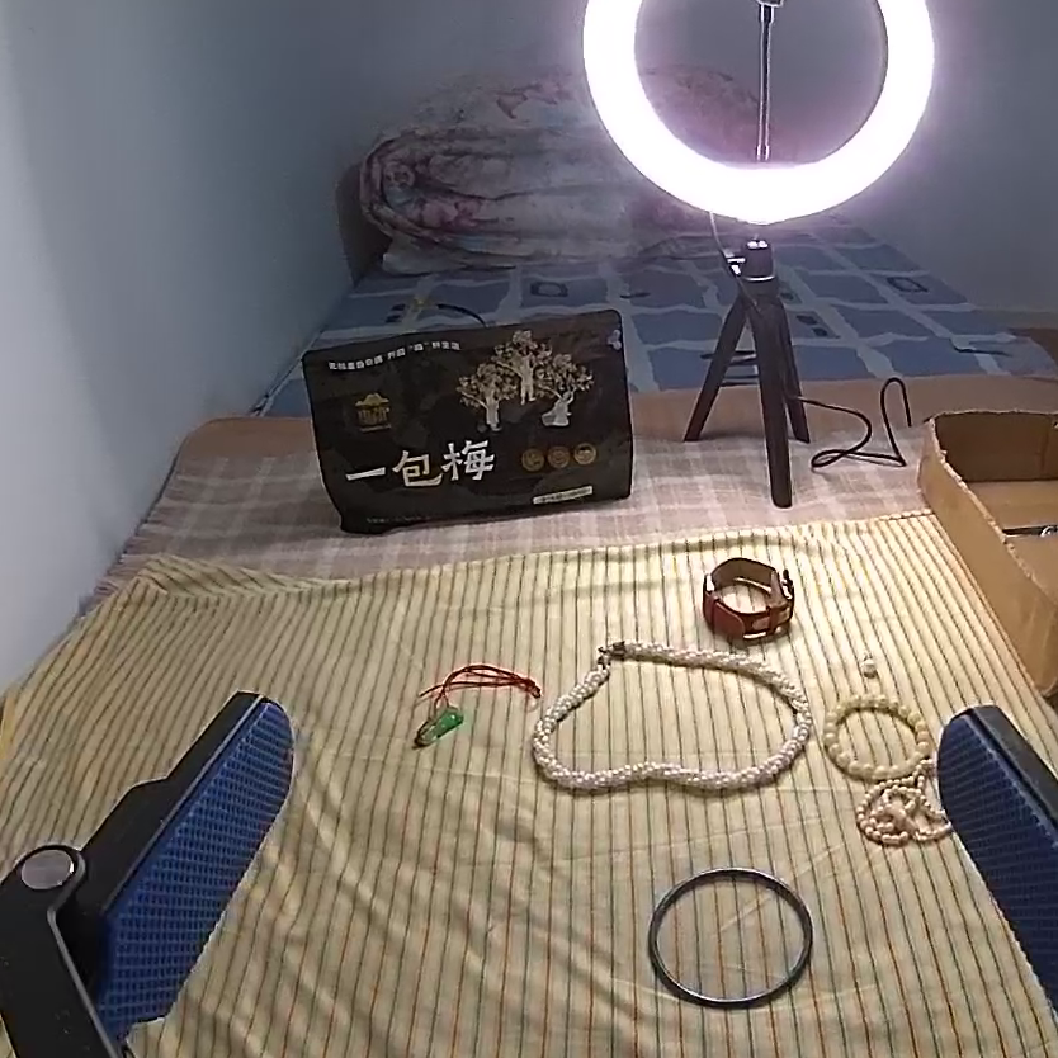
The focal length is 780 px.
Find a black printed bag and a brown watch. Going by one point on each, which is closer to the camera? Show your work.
Black printed bag: pixel (470, 433), depth ≈ 57.7 cm
Brown watch: pixel (747, 598), depth ≈ 50.5 cm
Comparison: 50.5 < 57.7
Closer: brown watch
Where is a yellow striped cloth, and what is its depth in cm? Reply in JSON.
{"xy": [377, 1014], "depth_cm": 26.6}
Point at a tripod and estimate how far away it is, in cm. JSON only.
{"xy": [761, 330], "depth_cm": 59.7}
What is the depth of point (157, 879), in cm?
6.8
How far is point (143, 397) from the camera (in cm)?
62.3
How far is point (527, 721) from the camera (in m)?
0.42
